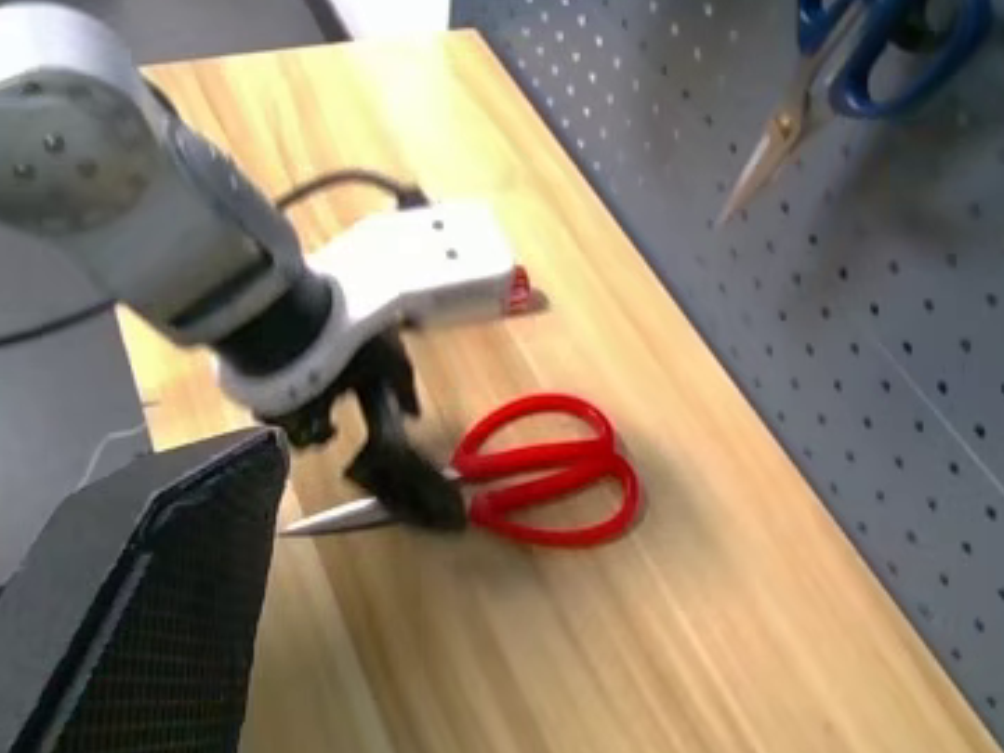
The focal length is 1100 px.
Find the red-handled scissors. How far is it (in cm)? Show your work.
Pixel: (561, 469)
Edges: (468, 517), (618, 443)
Span in the image = sqrt((618 - 468)^2 + (517 - 443)^2) = 167 px
Physical span: about 8.3 cm
Distance from the camera = focal length * physical span / span in the image = 1100 * 8.3 / 167 = 54.7 cm
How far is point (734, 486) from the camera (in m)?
0.548
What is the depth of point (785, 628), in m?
0.496
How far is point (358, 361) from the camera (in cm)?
44.4
